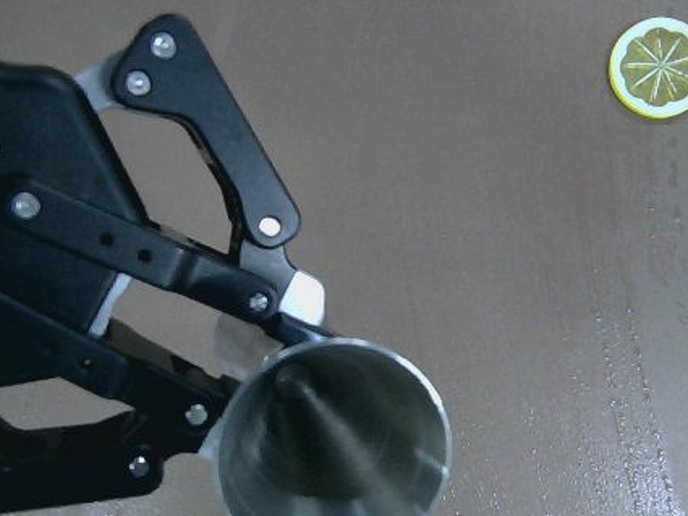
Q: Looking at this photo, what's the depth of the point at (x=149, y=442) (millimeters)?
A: 187 mm
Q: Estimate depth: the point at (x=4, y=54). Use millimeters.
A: 432 mm
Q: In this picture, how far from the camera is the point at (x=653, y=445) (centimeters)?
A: 42.5 cm
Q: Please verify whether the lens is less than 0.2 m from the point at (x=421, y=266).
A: no
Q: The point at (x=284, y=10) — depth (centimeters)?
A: 43.9 cm
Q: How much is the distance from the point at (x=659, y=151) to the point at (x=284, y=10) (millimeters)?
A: 231 mm
